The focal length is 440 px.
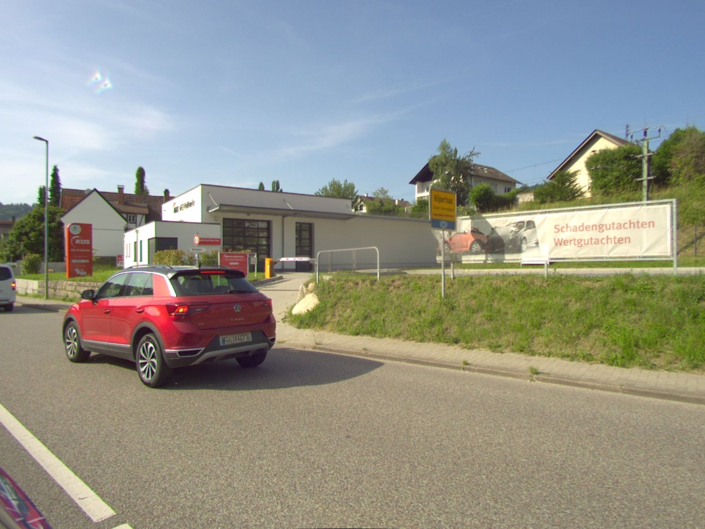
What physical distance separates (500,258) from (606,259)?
1.91 m

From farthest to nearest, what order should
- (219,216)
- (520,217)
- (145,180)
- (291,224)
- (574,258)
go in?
1. (145,180)
2. (291,224)
3. (219,216)
4. (520,217)
5. (574,258)

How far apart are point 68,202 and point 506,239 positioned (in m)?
59.7

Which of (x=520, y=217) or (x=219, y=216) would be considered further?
(x=219, y=216)

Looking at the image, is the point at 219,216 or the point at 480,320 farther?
the point at 219,216

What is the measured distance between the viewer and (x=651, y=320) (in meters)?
6.66

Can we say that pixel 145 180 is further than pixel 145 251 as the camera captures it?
Yes

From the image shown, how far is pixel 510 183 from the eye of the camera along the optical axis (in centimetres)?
7382

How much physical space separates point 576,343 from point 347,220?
31459 mm

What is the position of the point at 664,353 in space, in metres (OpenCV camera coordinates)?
(4.37, 1.22, 6.20)

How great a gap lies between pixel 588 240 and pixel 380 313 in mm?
4233

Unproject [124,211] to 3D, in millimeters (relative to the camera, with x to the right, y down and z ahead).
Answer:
(-28928, -6465, 55358)

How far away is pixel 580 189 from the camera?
4729 centimetres

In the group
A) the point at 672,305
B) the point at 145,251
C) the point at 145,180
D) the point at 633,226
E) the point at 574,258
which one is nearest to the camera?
the point at 672,305

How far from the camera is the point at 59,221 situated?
157 ft

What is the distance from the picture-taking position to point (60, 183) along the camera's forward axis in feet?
219

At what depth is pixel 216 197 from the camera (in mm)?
31926

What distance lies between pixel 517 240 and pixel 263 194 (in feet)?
90.3

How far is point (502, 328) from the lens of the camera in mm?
7785

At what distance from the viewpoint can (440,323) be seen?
28.1 feet

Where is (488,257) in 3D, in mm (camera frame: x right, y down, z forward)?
(2848, -135, 9235)

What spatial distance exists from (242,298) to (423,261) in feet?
18.9

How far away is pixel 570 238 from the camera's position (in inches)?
326
